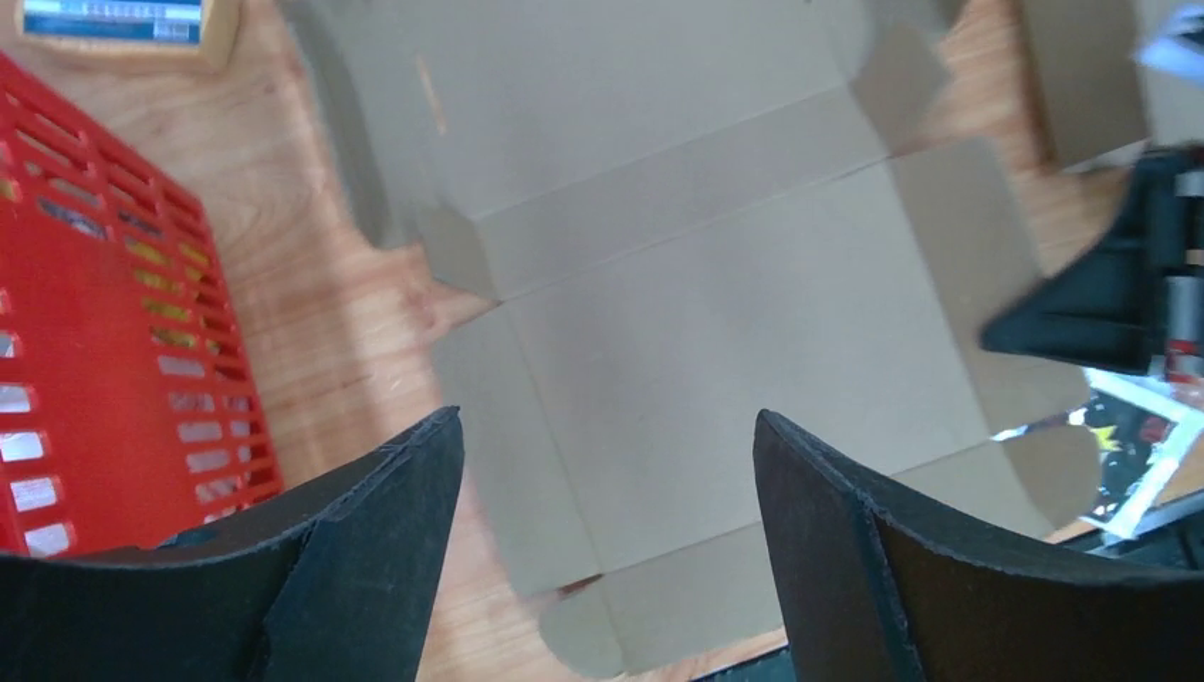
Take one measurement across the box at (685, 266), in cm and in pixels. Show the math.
Actual size ~ 38.1 cm
Opposite edges: (435, 350), (997, 164)
Size in the image = sqrt((997 - 435)**2 + (350 - 164)**2) = 592 px
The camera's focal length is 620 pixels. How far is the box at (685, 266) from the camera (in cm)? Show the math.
Distance from the camera = focal length * actual size / size in the image = 620 * 38.1 / 592 = 39.9 cm
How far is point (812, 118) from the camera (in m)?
0.416
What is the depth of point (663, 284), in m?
0.405
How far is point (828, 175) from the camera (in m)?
0.415
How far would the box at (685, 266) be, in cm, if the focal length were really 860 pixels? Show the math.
Distance from the camera = focal length * actual size / size in the image = 860 * 38.1 / 592 = 55.3 cm
